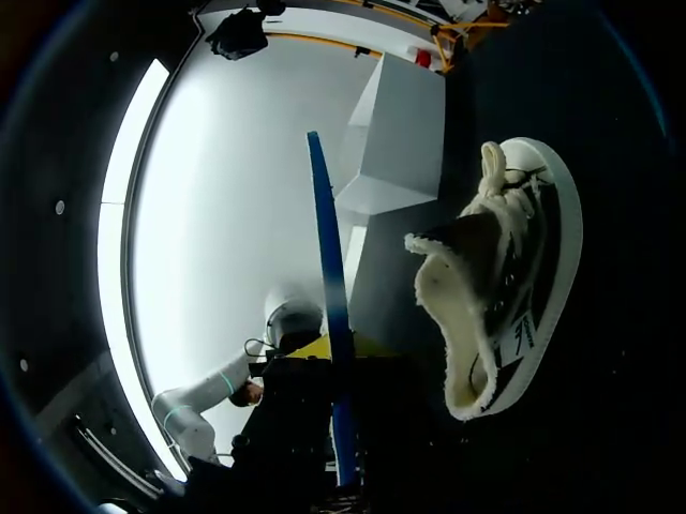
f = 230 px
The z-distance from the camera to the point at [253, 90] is 1.31 m.
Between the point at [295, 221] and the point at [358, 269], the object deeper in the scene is the point at [295, 221].
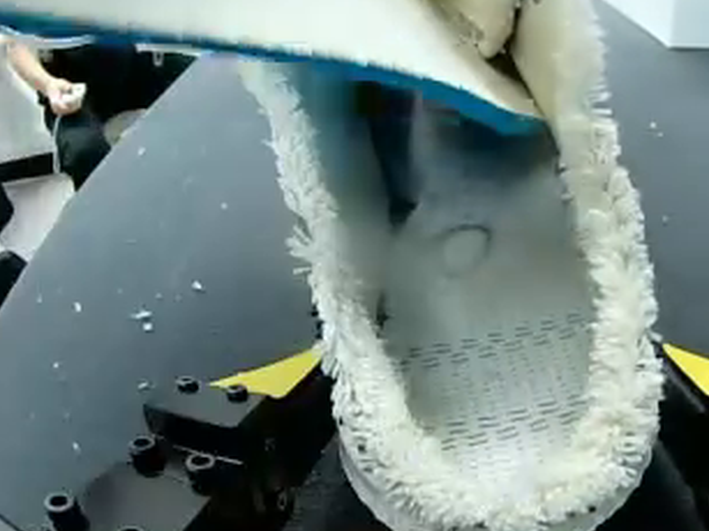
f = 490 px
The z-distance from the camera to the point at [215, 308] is 0.17 m.
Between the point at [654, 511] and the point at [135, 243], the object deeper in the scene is the point at [135, 243].
